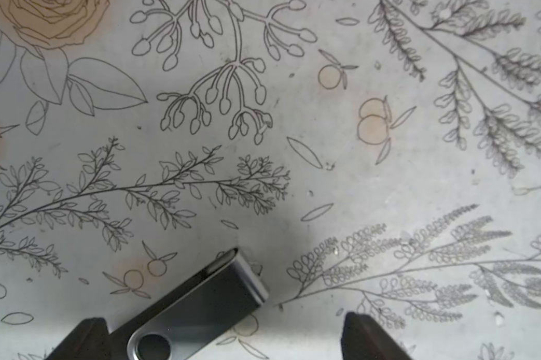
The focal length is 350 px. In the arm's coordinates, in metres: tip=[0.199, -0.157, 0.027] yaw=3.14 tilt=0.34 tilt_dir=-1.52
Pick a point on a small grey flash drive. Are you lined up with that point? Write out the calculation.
Small grey flash drive: pixel (222, 293)
Spot straight below the gripper: (220, 305)
Offset right in the picture: about 0.000 m
Offset up in the picture: about 0.003 m
Picture right, in the arm's axes = (cos(yaw), sin(yaw)) = (cos(3.14), sin(3.14)) = (-1.000, 0.002)
Picture up, in the arm's axes = (-sin(yaw), cos(yaw)) = (-0.002, -1.000)
Move = offset right * picture right + offset up * picture up = 0.000 * (-1.000, 0.002) + 0.003 * (-0.002, -1.000) = (0.000, -0.003) m
New position = tip + move = (0.199, -0.157) + (0.000, -0.003) = (0.199, -0.160) m
Distance to move = sqrt(0.000^2 + (-0.003)^2) = 0.003 m
Lined up (within 0.02 m)? 0.003 < 0.02, so yes
